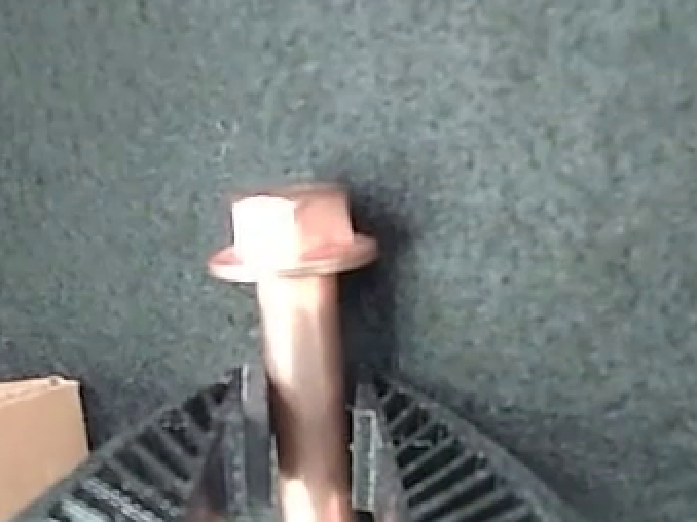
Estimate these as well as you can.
| farther from lens, pixel (638,188) or pixel (163,42) | pixel (163,42) |
| depth reading for pixel (683,444) | 12.0 centimeters |
| pixel (420,196) range from camera | 13.0 centimeters |
